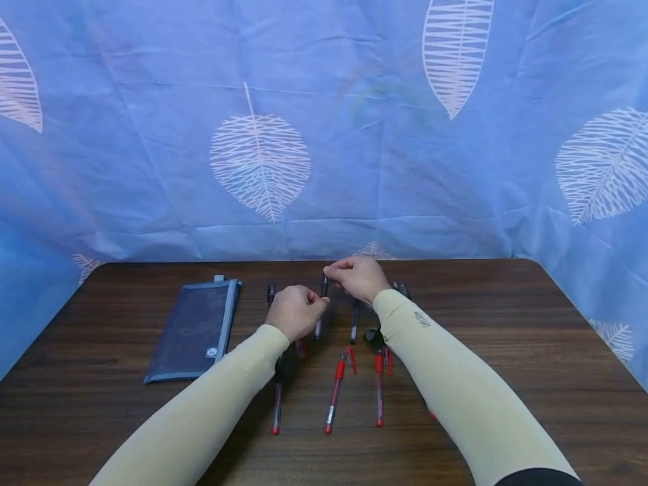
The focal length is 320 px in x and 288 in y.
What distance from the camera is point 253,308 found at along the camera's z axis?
25.14 inches

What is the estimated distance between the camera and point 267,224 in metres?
0.635

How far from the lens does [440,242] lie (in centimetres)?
68.7

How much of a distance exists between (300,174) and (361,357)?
35.9cm

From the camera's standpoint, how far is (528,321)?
1.966 ft

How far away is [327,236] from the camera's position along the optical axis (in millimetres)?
664

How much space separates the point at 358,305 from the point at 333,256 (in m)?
0.153

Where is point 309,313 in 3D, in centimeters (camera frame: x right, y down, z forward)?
(-2.3, 11.7, 47.9)

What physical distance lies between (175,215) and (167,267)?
19.9 cm

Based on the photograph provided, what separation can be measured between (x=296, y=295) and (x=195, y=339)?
0.686 feet

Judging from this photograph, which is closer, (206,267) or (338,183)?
(338,183)

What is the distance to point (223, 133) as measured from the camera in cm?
49.6

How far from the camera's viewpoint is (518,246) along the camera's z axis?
0.736 m

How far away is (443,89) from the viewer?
0.443 metres

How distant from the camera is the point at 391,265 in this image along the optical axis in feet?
2.357

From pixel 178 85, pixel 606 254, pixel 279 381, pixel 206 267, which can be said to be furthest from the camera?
pixel 206 267

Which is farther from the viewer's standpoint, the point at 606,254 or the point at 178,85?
the point at 606,254

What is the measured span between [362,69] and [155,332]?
1.929ft

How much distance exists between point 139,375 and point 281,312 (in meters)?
0.271

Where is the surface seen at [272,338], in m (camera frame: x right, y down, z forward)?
(-0.069, 0.141, 0.429)

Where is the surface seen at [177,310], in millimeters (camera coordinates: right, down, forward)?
(-276, 141, 603)

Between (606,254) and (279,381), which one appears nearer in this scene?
(279,381)

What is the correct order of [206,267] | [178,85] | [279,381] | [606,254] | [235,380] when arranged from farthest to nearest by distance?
1. [206,267]
2. [606,254]
3. [279,381]
4. [178,85]
5. [235,380]
